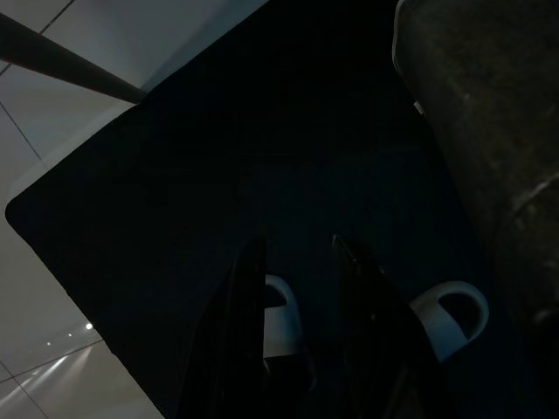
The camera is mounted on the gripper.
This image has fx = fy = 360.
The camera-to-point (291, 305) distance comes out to 50.4 centimetres.
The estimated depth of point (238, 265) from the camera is 8.5 centimetres.
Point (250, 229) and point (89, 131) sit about 28.8 centimetres from each other.
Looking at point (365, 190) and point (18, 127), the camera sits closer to point (365, 190).
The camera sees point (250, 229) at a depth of 52.1 centimetres.
